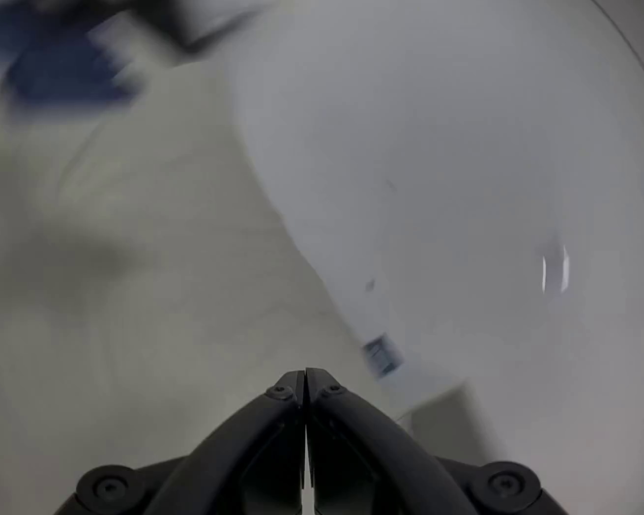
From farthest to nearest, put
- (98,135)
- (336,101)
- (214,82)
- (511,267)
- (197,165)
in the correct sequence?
1. (214,82)
2. (336,101)
3. (511,267)
4. (197,165)
5. (98,135)

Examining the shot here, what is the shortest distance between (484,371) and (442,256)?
1.931 ft

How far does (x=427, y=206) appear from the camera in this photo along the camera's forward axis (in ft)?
3.602

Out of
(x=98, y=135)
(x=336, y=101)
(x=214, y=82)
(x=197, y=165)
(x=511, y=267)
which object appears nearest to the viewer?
(x=98, y=135)

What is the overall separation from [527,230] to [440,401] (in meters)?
0.826

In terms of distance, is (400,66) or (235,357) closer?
(235,357)

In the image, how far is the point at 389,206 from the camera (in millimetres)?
1131

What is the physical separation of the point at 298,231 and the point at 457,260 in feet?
2.291

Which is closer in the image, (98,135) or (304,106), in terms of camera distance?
(98,135)

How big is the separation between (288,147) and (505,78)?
1101mm

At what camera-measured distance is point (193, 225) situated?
0.569 m

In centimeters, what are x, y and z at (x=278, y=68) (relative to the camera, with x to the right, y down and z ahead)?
(-21.3, -94.4, 117.7)

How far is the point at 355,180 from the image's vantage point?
1.151 metres

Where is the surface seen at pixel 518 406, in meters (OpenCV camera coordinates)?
(0.993, 0.752, 1.053)

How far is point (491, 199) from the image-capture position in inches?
40.72

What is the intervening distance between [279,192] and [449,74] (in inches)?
38.00

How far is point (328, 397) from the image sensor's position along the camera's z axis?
81 mm

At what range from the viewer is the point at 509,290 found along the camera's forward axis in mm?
1048

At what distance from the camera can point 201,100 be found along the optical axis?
41.22 inches

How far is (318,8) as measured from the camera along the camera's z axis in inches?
43.48

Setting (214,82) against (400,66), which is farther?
(214,82)

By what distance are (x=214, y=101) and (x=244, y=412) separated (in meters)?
1.534

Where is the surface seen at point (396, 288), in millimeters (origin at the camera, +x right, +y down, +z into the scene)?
(318, 130, 1154)
